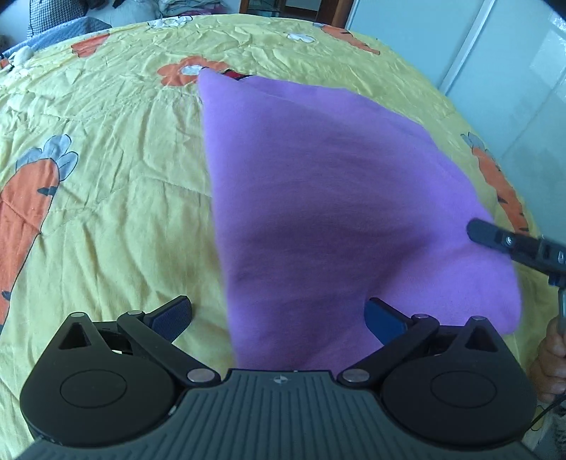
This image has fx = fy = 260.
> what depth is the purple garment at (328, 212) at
15.8 centimetres
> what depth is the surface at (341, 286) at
14.5 centimetres
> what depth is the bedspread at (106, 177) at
17.6 centimetres
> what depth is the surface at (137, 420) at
4.2 centimetres
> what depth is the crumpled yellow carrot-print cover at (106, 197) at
16.7 centimetres
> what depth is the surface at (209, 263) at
15.8 centimetres
